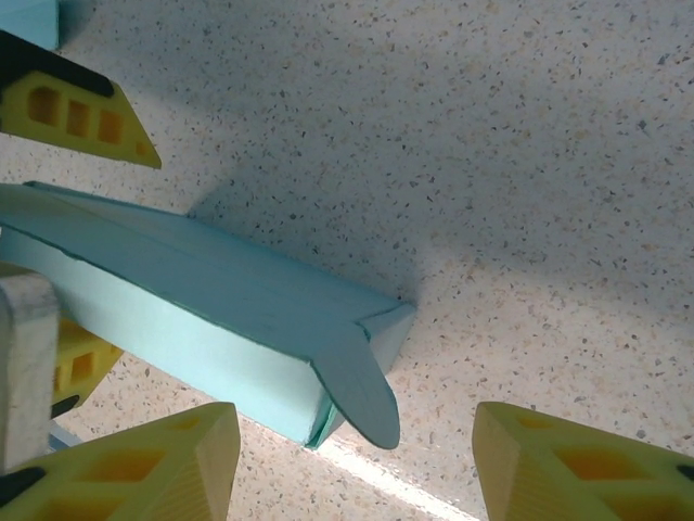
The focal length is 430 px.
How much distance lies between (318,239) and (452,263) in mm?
75

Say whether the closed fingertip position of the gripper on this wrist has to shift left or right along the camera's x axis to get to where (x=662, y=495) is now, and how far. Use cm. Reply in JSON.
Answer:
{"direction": "right", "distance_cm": 4.1}

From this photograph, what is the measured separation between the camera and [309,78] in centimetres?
24.8

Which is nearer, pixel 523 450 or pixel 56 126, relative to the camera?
pixel 523 450

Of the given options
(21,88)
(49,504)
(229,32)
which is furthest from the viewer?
(229,32)

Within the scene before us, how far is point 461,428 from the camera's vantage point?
0.704ft

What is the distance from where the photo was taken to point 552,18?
213 millimetres

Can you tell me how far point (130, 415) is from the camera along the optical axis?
269 mm

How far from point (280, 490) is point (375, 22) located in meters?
0.27

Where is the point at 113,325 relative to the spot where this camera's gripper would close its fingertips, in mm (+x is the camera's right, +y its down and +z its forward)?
(-74, -16, 38)

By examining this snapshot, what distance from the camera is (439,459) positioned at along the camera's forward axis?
21.7 centimetres

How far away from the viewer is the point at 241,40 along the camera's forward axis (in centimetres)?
26.2

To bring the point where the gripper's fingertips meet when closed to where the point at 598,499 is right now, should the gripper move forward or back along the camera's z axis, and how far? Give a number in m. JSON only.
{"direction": "back", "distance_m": 0.037}

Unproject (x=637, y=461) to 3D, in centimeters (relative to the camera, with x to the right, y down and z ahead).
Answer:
(4.4, 3.0, 6.4)

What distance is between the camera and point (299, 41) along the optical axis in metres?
0.25

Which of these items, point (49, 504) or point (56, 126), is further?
point (56, 126)

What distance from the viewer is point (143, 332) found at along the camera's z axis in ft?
0.41

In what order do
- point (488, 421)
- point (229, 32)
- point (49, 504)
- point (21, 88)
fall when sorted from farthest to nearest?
point (229, 32), point (21, 88), point (488, 421), point (49, 504)

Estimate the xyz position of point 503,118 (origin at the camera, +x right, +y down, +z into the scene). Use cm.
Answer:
(8.0, -7.5, 21.7)

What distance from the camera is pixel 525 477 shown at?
2.65 inches

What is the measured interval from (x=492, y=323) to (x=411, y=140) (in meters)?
0.10

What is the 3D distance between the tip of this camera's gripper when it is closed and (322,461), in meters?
0.16

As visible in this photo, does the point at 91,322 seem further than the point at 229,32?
No

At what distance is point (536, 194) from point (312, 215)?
119 mm

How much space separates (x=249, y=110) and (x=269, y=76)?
0.02 metres

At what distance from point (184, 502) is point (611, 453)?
0.226 ft

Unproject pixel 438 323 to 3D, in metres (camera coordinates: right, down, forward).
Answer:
(0.047, 0.031, 0.220)
